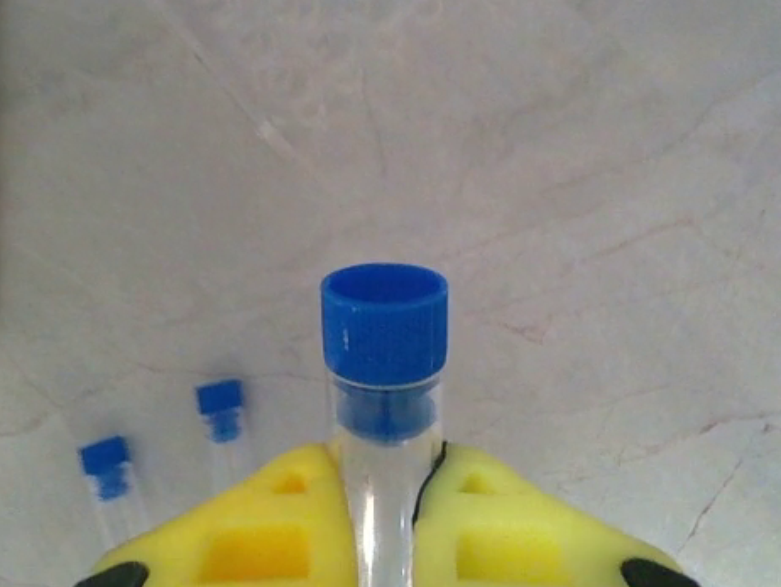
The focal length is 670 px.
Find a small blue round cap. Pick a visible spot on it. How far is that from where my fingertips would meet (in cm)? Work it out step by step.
Where the fingertips would meet: at (381, 489), depth ≈ 9.3 cm
Small blue round cap: at (384, 312), depth ≈ 7.4 cm
Ahead = object depth - fingertip depth = 7.4 - 9.3 = -1.9 cm
Right of the fingertips ≈ 0.0 cm
Down from the fingertips ≈ -2.7 cm
Total distance = √(ahead² + right² + down²) = √((-1.9)² + 0.0² + (-2.7)²) = 3.3 cm
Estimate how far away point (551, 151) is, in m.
0.234
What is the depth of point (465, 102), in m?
0.241
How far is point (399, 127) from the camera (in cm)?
24.3
